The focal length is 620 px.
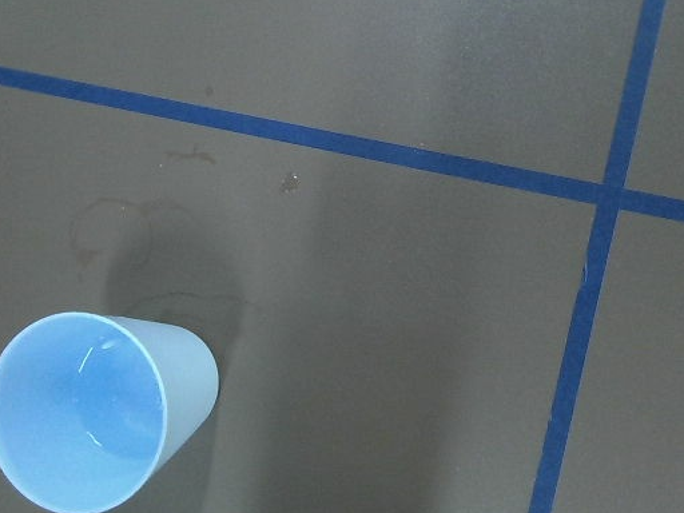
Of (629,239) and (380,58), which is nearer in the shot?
(629,239)

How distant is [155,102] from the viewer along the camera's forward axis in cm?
32.7

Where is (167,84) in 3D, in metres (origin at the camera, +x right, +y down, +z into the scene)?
(-0.092, -0.091, 0.326)

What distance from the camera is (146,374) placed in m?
0.311

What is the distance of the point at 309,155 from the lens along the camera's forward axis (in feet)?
1.025

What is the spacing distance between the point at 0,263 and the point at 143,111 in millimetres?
115

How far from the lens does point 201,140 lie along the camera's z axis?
32.2 centimetres

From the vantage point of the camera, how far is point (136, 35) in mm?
330

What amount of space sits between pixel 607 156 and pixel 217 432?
234mm

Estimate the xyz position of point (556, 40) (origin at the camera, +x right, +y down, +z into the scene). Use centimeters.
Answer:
(10.4, -10.4, 29.4)

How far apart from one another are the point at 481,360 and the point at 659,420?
84 millimetres

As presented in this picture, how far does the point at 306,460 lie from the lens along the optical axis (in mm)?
308

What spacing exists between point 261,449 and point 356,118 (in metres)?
0.173

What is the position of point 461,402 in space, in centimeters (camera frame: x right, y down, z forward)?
(5.7, 7.0, 29.6)

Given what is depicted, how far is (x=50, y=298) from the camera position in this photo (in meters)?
0.333

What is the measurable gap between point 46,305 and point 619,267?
0.961 feet

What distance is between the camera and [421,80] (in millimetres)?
304

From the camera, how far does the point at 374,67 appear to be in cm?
30.8

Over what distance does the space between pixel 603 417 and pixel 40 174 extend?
313 millimetres

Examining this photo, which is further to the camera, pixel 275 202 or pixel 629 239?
pixel 275 202
